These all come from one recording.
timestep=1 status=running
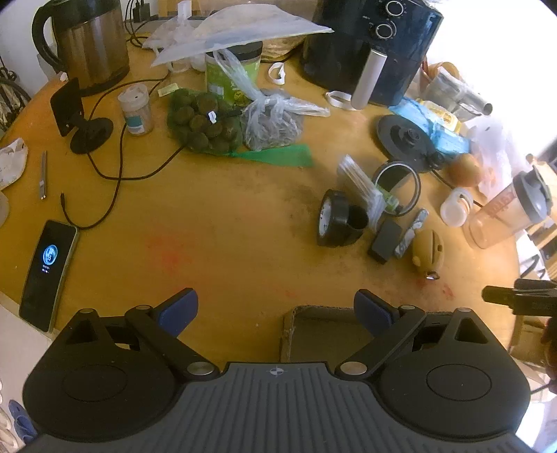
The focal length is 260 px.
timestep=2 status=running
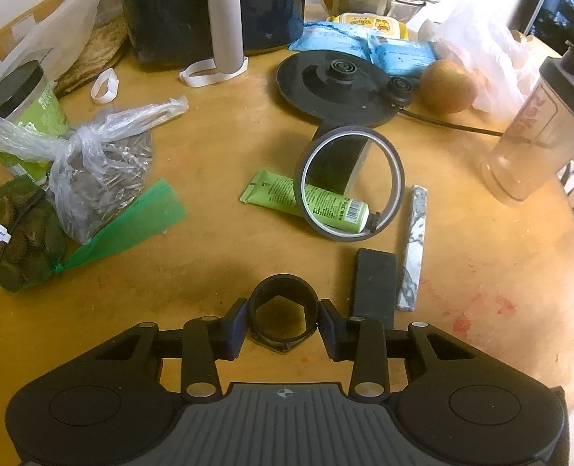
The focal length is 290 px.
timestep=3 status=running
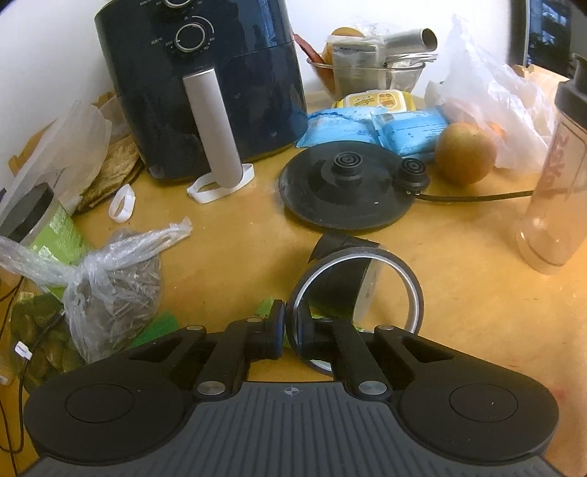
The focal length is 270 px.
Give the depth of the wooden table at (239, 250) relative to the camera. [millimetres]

259 millimetres

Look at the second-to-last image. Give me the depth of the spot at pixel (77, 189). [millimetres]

200 millimetres

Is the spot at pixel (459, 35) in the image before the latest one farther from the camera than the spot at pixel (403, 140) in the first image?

no

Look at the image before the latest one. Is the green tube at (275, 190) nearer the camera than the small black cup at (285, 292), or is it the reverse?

the small black cup

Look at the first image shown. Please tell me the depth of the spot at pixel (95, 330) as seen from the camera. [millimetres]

68 millimetres

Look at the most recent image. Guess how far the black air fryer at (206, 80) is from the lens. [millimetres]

214 millimetres

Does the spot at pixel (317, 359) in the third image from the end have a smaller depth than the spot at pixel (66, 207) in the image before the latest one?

no

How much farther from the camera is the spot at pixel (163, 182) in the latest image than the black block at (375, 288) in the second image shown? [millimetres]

180 millimetres

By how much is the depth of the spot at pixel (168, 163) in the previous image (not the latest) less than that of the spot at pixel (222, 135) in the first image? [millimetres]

111 millimetres

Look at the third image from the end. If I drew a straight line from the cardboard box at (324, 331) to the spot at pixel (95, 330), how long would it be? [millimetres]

273 millimetres

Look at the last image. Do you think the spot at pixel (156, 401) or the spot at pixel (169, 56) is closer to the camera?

the spot at pixel (156, 401)

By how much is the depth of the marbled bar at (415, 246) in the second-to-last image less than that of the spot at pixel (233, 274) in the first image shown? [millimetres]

95 millimetres

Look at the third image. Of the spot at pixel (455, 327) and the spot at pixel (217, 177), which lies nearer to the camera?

the spot at pixel (455, 327)

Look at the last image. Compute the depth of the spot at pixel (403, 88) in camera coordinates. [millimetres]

382 millimetres

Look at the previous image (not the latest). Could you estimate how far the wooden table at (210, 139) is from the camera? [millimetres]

264 millimetres

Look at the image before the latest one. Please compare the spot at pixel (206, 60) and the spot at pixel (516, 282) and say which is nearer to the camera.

the spot at pixel (516, 282)

